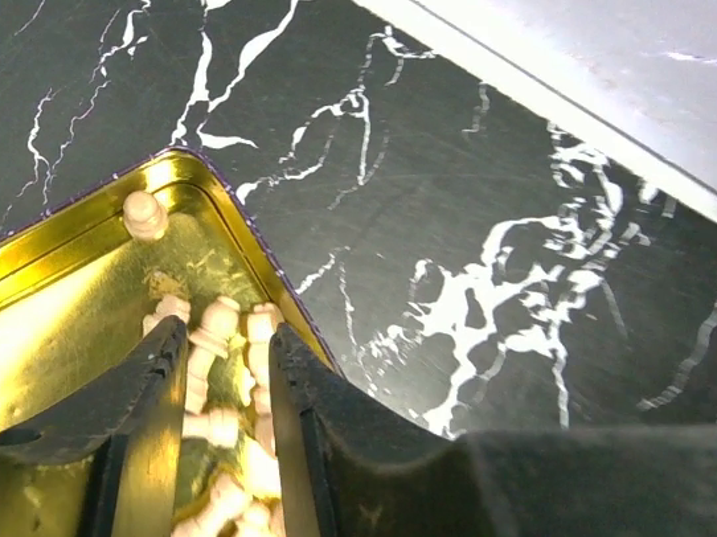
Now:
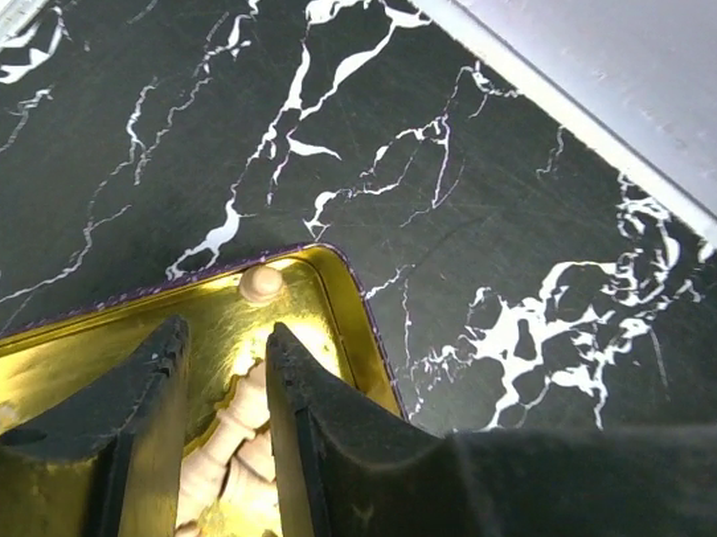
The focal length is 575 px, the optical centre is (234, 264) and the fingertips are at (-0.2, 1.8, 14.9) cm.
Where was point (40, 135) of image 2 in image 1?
out of view
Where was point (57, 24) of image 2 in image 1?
out of view
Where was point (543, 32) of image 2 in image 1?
out of view
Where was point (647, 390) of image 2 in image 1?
[607, 344]
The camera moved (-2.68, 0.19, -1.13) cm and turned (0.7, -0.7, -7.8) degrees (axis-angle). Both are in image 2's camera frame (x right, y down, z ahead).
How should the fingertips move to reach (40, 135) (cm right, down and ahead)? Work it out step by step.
Match in image 1: out of view, so can't triangulate
Estimated depth: about 23.2 cm
Right of the camera = (x - centre x) * depth / focal length = (40 - 234) * 23.2 / 575 = -7.8 cm
Down from the camera = (y - centre y) * depth / focal length = (135 - 264) * 23.2 / 575 = -5.2 cm
Offset = (right, down, depth) - fingertips = (-7.8, -5.2, 23.2) - (-0.2, 1.8, 14.9) = (-7.6, -7.0, 8.3) cm
Between the fingers? no
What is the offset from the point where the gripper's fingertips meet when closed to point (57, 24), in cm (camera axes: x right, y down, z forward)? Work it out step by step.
Match in image 1: out of view, so can't triangulate
Estimated depth: about 23.7 cm
Right of the camera: about -7.4 cm
Down from the camera: about -10.0 cm
Offset = (right, down, depth) - fingertips = (-7.4, -10.0, 23.7) - (-0.2, 1.8, 14.9) = (-7.2, -11.8, 8.8) cm
Between the fingers? no
